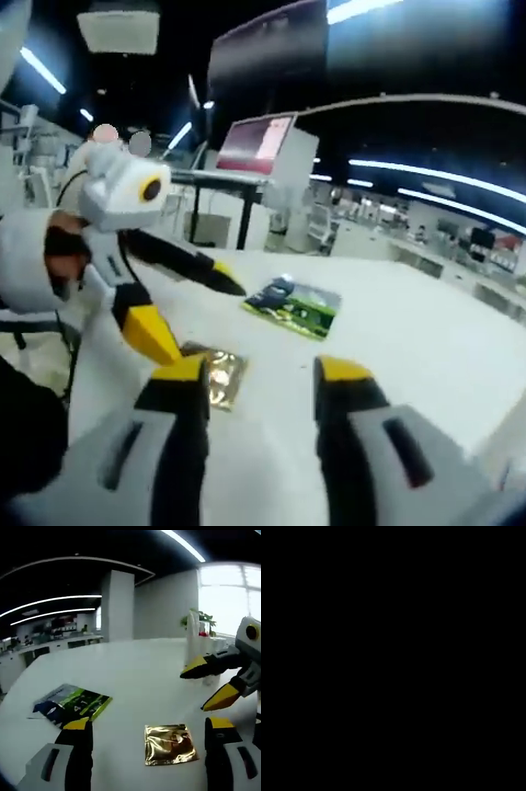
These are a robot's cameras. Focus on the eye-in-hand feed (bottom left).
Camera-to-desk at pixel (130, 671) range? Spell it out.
thirty-five centimetres
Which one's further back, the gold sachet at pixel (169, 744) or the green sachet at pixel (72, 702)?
the green sachet
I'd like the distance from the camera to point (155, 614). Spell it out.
three hundred seventeen centimetres
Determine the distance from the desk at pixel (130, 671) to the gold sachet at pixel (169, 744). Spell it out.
twenty-six centimetres
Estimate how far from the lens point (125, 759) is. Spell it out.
nine centimetres
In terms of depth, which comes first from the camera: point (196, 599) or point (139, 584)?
point (196, 599)
